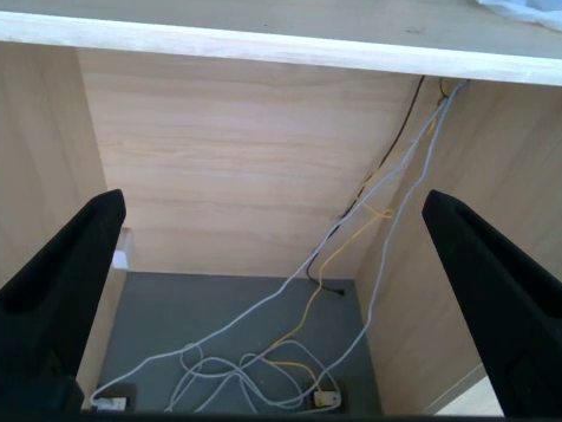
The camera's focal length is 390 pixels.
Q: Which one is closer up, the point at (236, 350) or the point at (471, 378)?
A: the point at (471, 378)
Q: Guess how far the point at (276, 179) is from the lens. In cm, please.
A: approx. 101.5 centimetres
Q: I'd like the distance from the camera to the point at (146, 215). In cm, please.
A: approx. 106.4 centimetres
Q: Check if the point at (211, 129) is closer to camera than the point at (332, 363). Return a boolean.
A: true
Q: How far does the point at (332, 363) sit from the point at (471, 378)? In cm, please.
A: approx. 45.8 centimetres
